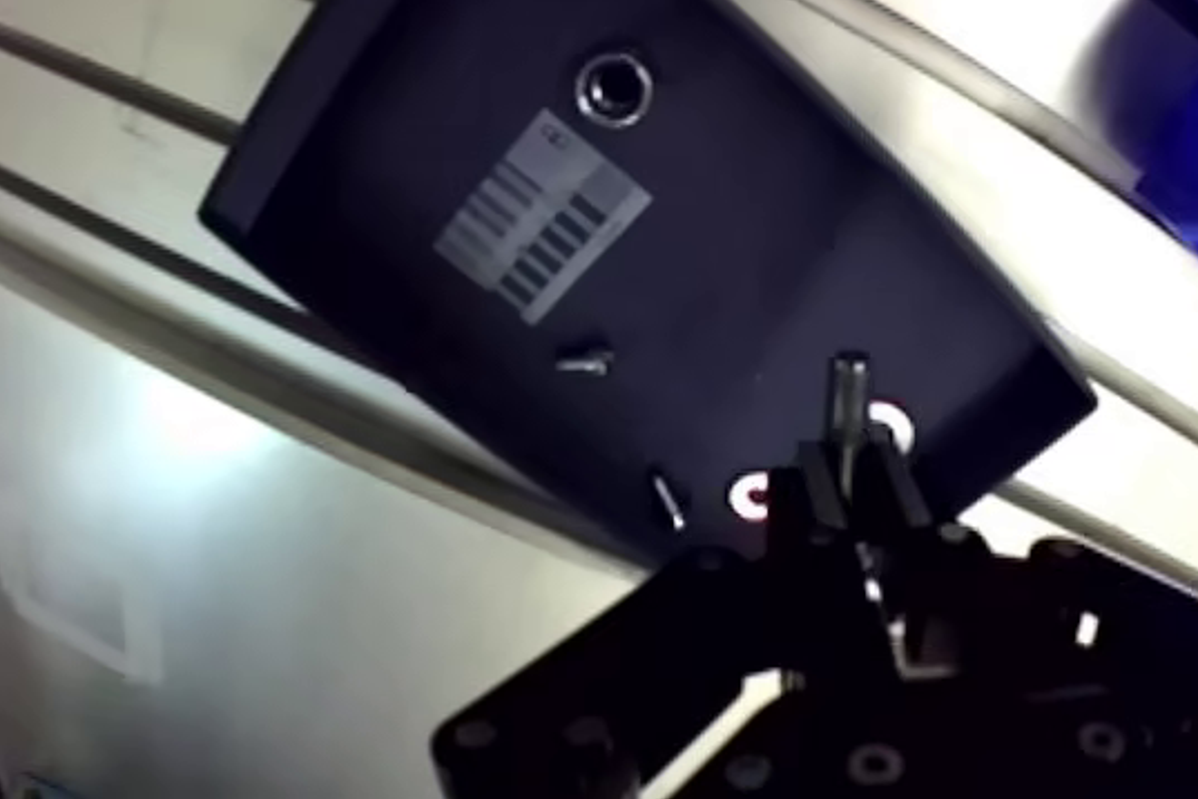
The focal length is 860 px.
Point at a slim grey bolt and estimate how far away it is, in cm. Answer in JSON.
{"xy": [848, 396], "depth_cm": 17.0}
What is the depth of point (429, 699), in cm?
31.5
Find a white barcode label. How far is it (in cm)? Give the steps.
Position in the image: (540, 217)
Edges: (488, 176), (592, 263)
Size in the image = √((592 − 488)² + (263 − 176)²) = 136 px
Actual size ≈ 3.6 cm
Distance = focal length × actual size / size in the image = 860 × 3.6 / 136 = 22.8 cm
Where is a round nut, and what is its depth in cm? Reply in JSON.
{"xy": [621, 85], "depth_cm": 19.1}
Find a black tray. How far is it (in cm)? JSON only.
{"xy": [759, 233], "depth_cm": 21.6}
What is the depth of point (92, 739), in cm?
37.2
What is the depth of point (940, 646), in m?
0.127
